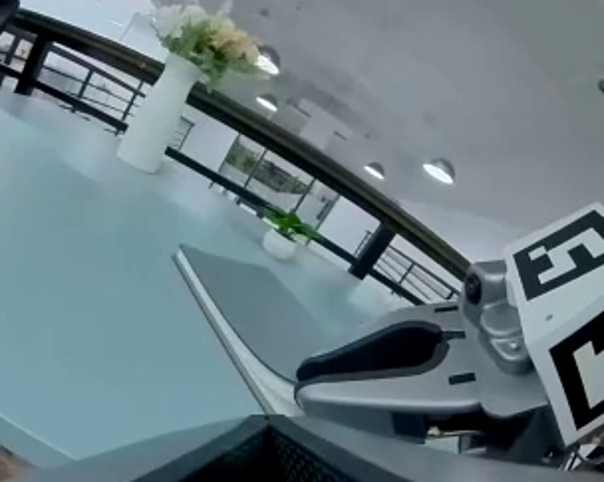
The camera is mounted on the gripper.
[request] Give me the range from the camera to point (336, 302). Give it in cm. Digits only.
[reply] 53.2
[request] Which is at less depth: point (108, 183) or point (153, 78)?
[reply] point (108, 183)
[request] Which one is more distant from the lens: point (96, 233) or point (205, 52)?
[reply] point (205, 52)
[request] What is the distance between the camera and point (104, 433), in cm? Digits only.
[reply] 9.6
[request] What's the length of the vector from point (153, 78) to point (108, 183), in cm? Digits only.
[reply] 65.0
[request] Is the gap between the camera and point (16, 431) smaller than 3 centimetres? (yes/no)
[reply] no
